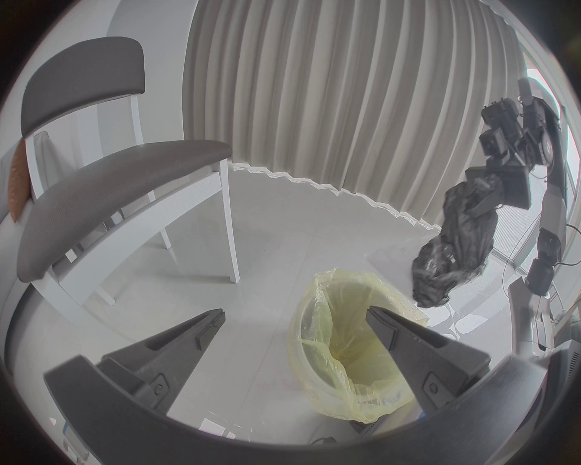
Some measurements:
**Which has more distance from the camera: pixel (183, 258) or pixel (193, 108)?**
pixel (193, 108)

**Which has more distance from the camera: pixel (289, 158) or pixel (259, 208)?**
pixel (289, 158)

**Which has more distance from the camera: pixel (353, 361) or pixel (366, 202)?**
pixel (366, 202)

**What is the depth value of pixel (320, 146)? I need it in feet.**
4.0

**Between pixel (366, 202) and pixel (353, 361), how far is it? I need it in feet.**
4.1

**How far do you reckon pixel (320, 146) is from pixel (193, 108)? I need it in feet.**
5.0

